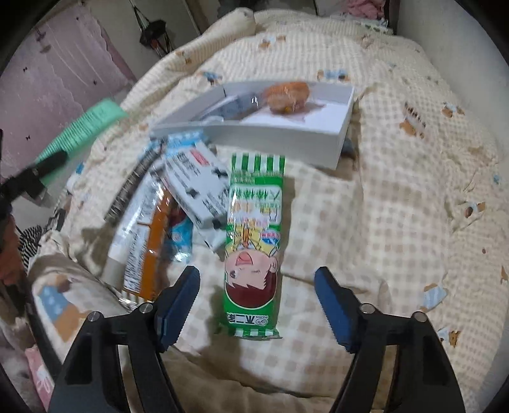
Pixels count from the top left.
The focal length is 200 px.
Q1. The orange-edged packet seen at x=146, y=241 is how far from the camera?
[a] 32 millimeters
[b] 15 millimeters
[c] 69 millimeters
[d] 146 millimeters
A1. [d] 146 millimeters

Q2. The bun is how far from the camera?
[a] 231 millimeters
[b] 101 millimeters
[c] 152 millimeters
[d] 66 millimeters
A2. [a] 231 millimeters

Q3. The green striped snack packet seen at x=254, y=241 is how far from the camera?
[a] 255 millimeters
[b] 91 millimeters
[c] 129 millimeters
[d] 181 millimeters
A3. [c] 129 millimeters

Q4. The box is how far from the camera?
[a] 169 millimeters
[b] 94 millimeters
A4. [a] 169 millimeters

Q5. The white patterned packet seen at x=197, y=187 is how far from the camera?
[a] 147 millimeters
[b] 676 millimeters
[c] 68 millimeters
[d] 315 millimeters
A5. [a] 147 millimeters

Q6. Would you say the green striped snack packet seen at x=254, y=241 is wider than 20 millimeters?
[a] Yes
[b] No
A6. [a] Yes

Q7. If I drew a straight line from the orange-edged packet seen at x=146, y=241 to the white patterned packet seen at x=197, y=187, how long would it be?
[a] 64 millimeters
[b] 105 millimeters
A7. [a] 64 millimeters

